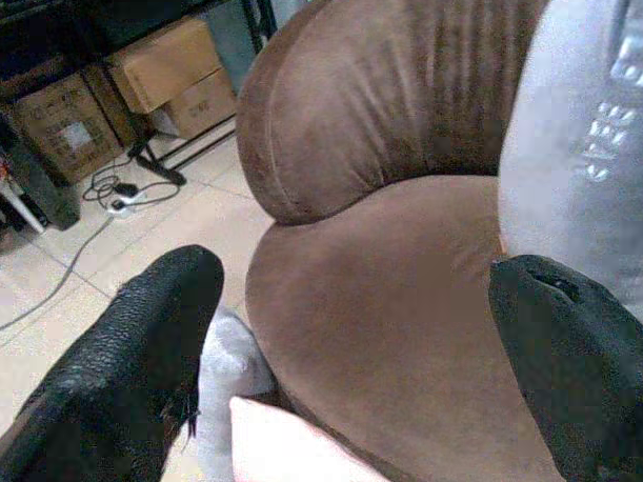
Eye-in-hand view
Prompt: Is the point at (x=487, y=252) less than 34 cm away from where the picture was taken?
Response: Nope.

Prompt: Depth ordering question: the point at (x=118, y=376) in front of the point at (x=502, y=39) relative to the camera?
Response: Yep.

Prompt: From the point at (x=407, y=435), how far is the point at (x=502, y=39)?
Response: approx 58.7 cm

